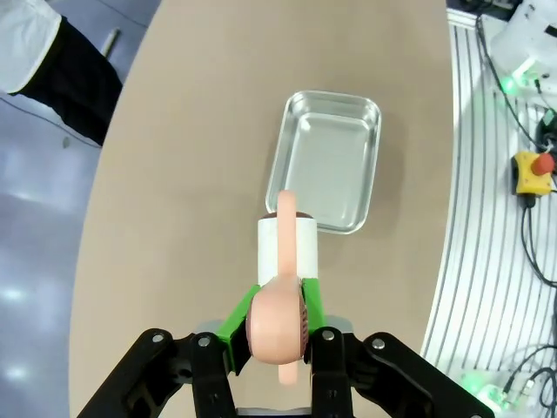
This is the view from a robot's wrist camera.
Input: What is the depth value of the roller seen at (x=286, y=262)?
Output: 16.1 cm.
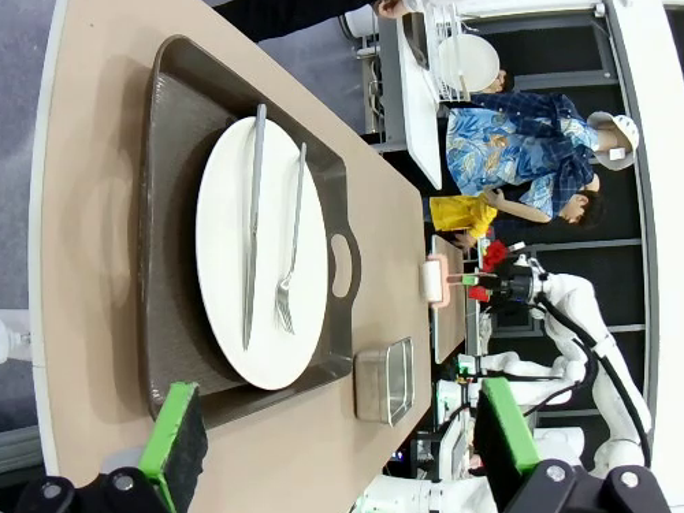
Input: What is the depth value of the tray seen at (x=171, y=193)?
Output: 36.0 cm.
